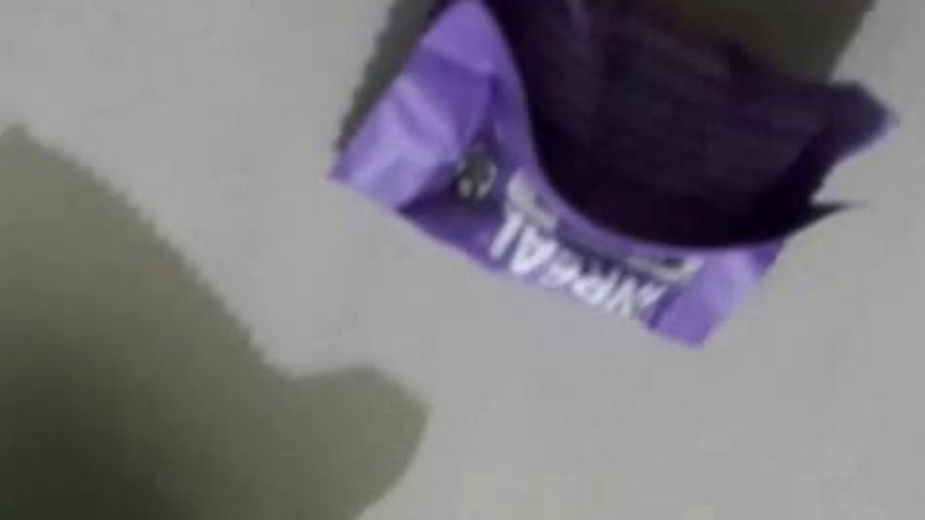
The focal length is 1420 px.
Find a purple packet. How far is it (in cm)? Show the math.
Location: (587, 144)
Opposite edges: (423, 36), (786, 242)
Size in the image = √((786 − 423)² + (242 − 36)²) = 417 px
Physical size ≈ 5.6 cm
Depth = focal length × physical size ÷ size in the image = 1420 × 5.6 ÷ 417 = 19.1 cm
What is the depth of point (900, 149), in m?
0.218
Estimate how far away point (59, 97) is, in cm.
18.8
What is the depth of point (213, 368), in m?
0.211
